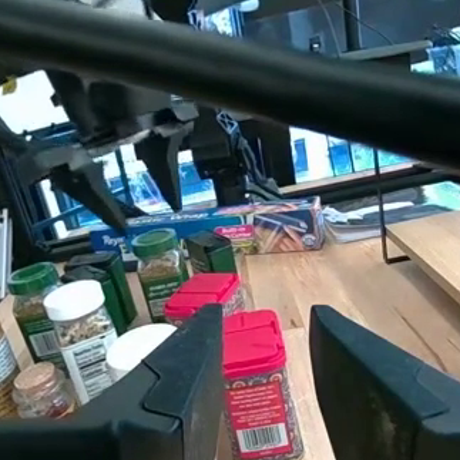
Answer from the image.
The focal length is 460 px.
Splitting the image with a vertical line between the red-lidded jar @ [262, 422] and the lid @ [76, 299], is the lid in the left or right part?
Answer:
Left
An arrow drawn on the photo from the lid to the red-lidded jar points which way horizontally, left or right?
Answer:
Right
